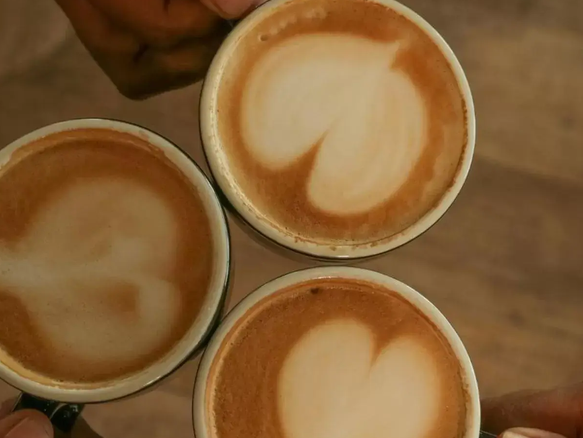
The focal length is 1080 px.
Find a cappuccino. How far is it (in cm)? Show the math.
Position in the image: (337, 122)
Endpoints: (225, 44), (450, 200)
Apparent size = √((450 - 225)² + (200 - 44)²) = 274 px
Real size ≈ 9.3 cm
Distance = focal length · real size / apparent size = 1080 · 9.3 / 274 = 36.7 cm
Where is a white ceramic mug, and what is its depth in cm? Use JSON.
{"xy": [130, 382], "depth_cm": 34.1}
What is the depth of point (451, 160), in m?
0.367
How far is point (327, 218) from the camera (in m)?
0.364
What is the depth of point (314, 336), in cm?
35.7
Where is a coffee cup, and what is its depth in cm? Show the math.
Position in the image: (85, 263)
Endpoints: (14, 385), (163, 140)
Apparent size = √((163 - 14)² + (385 - 140)²) = 287 px
Real size ≈ 9.4 cm
Distance = focal length · real size / apparent size = 1080 · 9.4 / 287 = 35.4 cm
